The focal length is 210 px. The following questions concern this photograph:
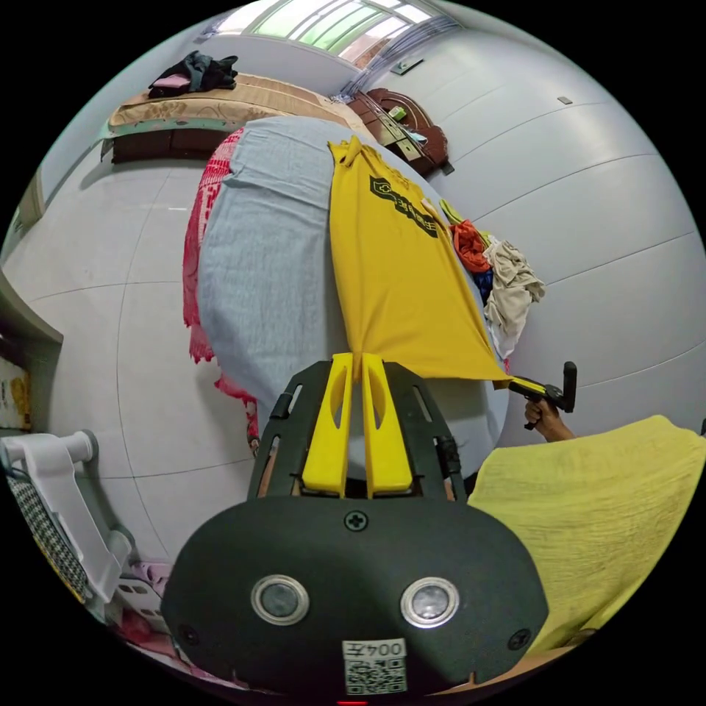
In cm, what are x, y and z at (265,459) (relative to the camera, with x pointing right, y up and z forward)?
(-3.4, -3.7, 6.7)

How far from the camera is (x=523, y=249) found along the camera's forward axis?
84.1cm

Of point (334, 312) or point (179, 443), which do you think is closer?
point (334, 312)

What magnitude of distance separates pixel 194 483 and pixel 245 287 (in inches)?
37.66

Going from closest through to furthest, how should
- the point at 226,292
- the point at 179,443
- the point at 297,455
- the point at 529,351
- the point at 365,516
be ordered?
the point at 365,516, the point at 297,455, the point at 226,292, the point at 179,443, the point at 529,351

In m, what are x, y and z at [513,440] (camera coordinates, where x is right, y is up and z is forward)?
(0.946, -0.496, 0.990)

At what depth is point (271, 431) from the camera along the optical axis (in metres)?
0.075

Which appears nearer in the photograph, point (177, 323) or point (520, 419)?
point (177, 323)

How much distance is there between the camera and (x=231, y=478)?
29.43 inches

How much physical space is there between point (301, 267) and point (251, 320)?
102 mm

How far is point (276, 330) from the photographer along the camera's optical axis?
21.5 cm

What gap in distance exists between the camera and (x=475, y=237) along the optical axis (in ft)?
2.223

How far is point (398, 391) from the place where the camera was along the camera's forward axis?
9.5cm

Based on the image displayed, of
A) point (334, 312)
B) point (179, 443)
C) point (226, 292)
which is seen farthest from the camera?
point (179, 443)

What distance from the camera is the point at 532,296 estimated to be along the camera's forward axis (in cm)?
65.7

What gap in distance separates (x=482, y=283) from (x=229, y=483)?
4.655 feet

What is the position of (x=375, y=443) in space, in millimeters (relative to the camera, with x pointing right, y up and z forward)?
(7, -31, 73)

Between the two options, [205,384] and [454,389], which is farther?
[205,384]

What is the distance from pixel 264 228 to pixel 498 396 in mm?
820

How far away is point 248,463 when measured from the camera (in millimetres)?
815

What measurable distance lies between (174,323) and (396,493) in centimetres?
109.5

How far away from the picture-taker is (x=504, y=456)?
286 mm

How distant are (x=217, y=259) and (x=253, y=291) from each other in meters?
0.058
